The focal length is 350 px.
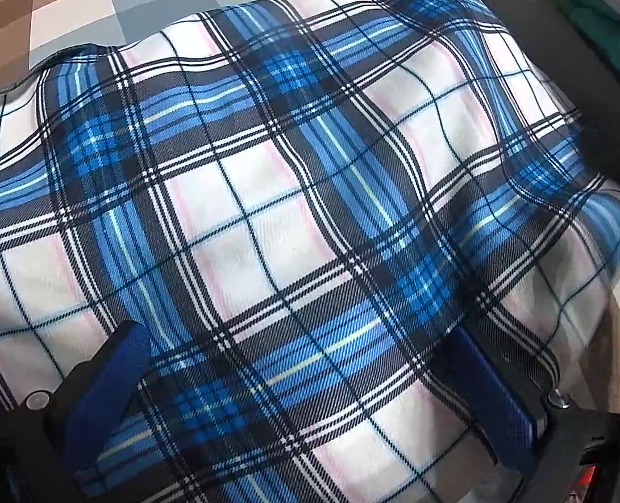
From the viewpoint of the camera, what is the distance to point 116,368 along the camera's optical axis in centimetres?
7.8

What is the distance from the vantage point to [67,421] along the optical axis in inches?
2.15

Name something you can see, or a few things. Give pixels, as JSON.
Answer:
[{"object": "plaid blanket", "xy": [241, 203]}]

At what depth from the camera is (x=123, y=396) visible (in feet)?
0.259

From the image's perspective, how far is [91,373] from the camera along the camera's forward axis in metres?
0.070

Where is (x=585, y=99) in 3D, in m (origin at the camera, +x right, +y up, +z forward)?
(0.245, 0.128, 0.218)

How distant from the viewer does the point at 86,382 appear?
6.7 centimetres

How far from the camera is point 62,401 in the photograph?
2.33 inches

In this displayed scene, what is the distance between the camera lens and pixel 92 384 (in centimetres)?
6.7

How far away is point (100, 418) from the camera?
6.7cm

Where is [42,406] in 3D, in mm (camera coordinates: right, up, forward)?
(-59, -36, 57)
